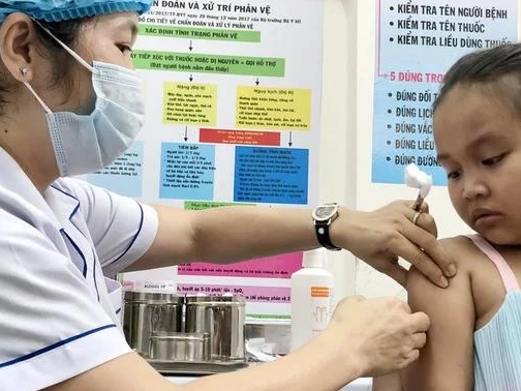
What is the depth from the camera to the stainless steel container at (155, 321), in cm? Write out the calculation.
Opposite edges: (146, 290), (146, 357)
Physical span across the view ≈ 13.4 cm
Span in the image = 357 - 290 = 67 px
Focal length ≈ 710 px
Distance = focal length * physical span / span in the image = 710 * 13.4 / 67 = 142.0 cm
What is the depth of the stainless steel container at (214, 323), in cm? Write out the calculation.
Opposite edges: (214, 295), (214, 361)
Physical span across the view ≈ 13.3 cm
Span in the image = 361 - 295 = 66 px
Distance = focal length * physical span / span in the image = 710 * 13.3 / 66 = 143.1 cm
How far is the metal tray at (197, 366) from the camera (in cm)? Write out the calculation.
Opposite edges: (150, 365), (248, 365)
Physical span across the view ≈ 18.6 cm
Span in the image = 248 - 150 = 98 px
Distance = focal length * physical span / span in the image = 710 * 18.6 / 98 = 134.8 cm
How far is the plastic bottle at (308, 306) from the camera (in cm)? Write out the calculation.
Opposite edges: (309, 250), (308, 340)
Physical span across the view ≈ 18.0 cm
Span in the image = sqrt((309 - 308)^2 + (340 - 250)^2) = 90 px
Distance = focal length * physical span / span in the image = 710 * 18.0 / 90 = 142.0 cm
